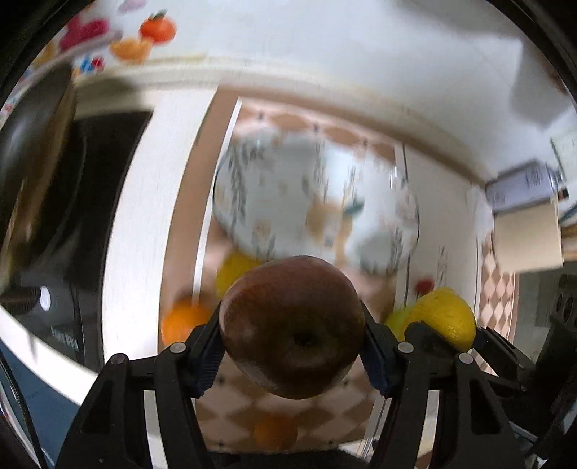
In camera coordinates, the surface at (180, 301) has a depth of 22.7 centimeters.
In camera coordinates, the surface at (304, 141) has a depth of 26.4 centimeters.
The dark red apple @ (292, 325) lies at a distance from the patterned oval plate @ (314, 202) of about 21.2 centimeters.
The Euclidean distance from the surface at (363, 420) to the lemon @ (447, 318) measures 26.3 centimeters.
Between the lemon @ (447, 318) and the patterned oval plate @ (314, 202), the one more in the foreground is the lemon.
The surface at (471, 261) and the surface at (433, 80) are 34.5 centimeters apart.
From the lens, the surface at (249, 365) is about 8.0 centimeters away.
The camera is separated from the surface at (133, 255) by 22.1 centimeters.
